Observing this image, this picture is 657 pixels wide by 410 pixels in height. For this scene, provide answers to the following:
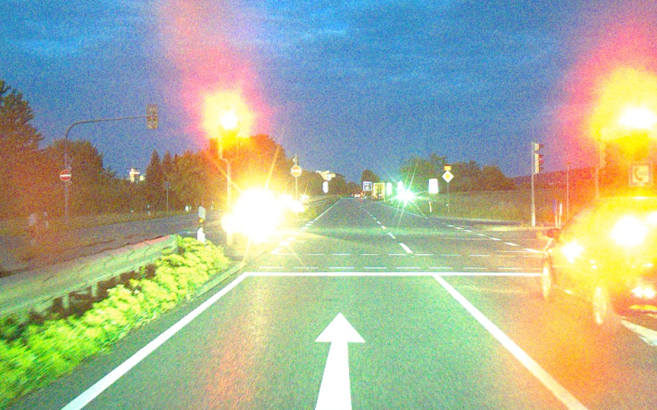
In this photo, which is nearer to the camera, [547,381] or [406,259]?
[547,381]

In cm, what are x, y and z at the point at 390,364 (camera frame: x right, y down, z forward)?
(55, 135, 708)

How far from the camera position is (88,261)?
29.3 ft

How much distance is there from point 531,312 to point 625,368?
3.33 meters

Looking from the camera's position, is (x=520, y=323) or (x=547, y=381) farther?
(x=520, y=323)

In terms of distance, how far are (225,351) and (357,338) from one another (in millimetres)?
1455

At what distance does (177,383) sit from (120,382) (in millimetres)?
442

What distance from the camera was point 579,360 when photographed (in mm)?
7243

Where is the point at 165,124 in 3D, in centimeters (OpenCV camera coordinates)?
(-941, -444, 4653)

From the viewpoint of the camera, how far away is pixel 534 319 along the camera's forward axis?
379 inches

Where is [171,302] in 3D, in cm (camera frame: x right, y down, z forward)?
(-196, 116, 1007)

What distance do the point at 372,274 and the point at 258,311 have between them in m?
5.06

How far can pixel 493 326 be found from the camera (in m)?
9.06

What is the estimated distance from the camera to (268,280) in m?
13.8

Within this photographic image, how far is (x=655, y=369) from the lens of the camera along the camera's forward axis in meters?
6.92

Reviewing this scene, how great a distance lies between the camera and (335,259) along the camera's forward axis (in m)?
18.3

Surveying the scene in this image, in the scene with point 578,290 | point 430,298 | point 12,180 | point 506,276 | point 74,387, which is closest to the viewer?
point 74,387

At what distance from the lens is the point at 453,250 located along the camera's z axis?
2180 cm

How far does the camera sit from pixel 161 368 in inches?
271

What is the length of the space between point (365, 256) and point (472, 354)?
1162 centimetres

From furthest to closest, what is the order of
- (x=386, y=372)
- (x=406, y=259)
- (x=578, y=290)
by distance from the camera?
(x=406, y=259)
(x=578, y=290)
(x=386, y=372)

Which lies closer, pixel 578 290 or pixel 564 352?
pixel 564 352

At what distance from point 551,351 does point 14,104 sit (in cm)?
4748
